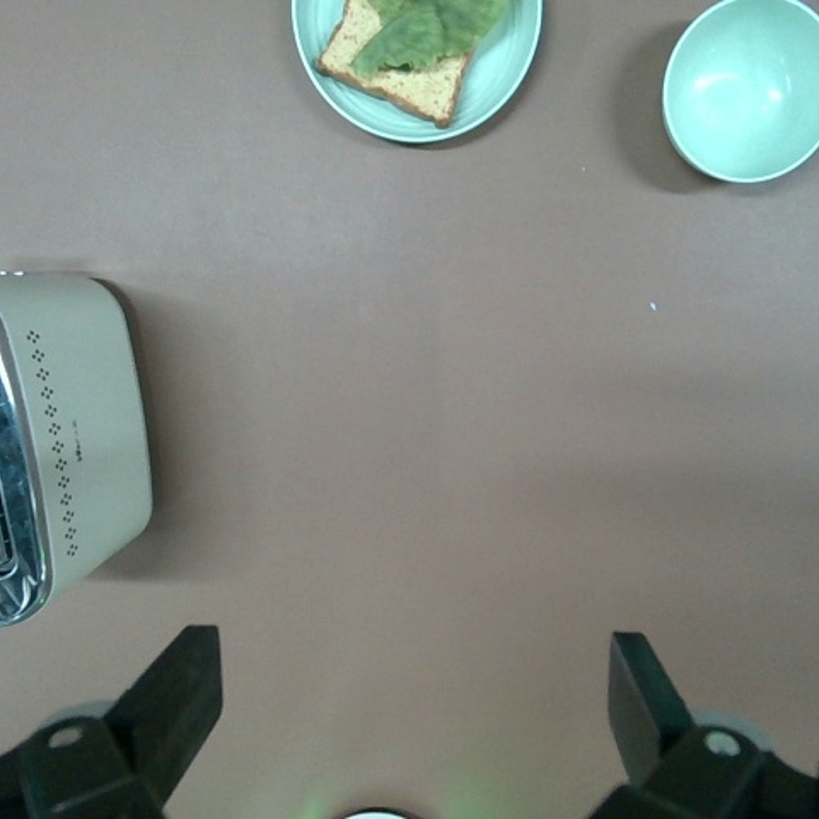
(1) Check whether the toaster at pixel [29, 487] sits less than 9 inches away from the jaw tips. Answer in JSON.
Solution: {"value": false}
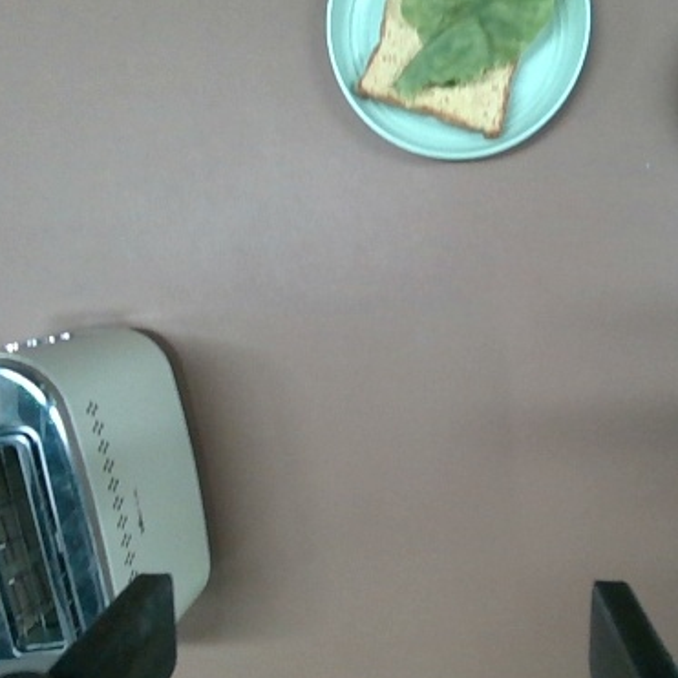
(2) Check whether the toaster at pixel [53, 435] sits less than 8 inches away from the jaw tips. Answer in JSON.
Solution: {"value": false}
